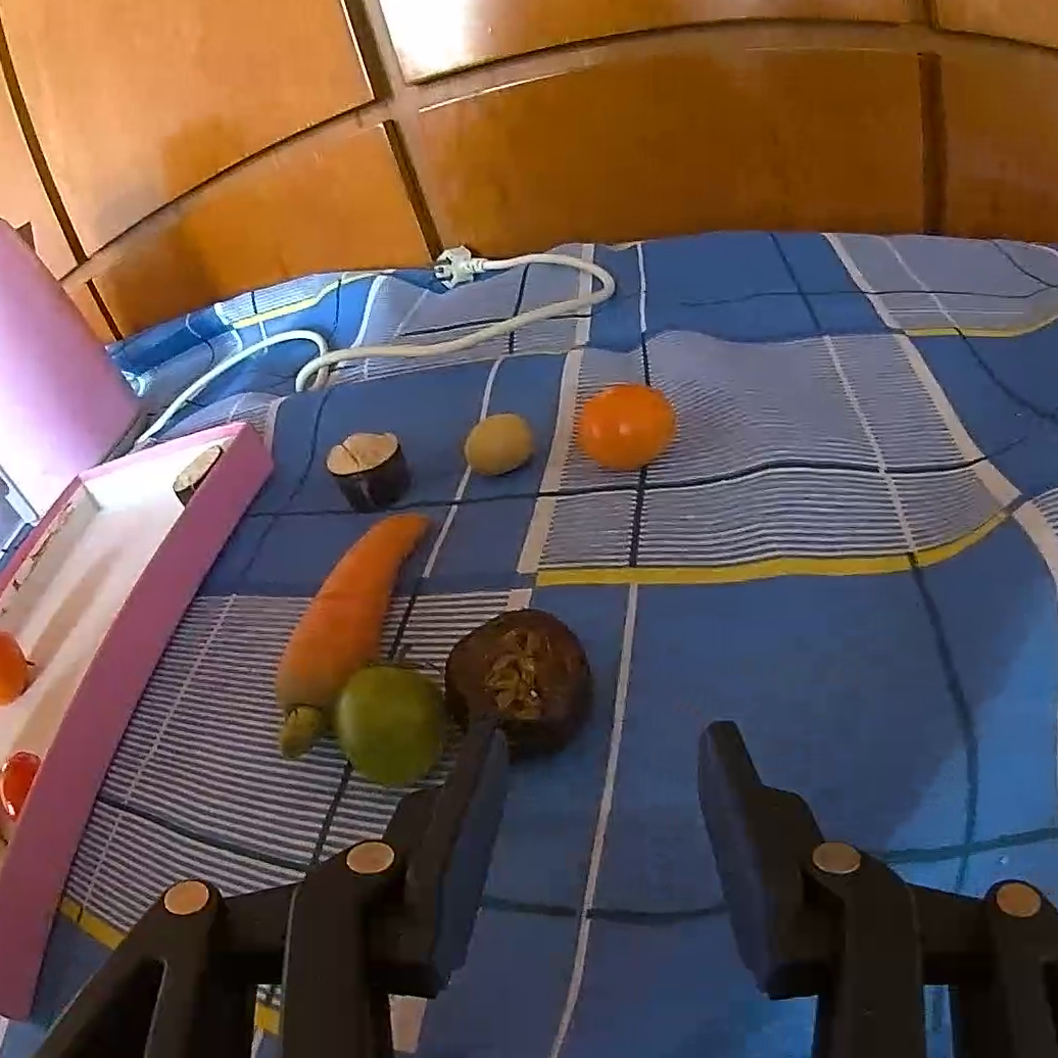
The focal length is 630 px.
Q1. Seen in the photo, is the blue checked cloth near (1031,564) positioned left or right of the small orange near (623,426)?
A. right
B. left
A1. A

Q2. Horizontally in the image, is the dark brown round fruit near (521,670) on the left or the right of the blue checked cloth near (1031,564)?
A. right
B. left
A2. B

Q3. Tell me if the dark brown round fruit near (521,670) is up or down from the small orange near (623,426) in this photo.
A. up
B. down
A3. B

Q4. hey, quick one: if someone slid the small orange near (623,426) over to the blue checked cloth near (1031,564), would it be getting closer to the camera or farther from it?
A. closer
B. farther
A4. A

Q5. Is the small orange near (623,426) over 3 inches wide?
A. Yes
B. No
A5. B

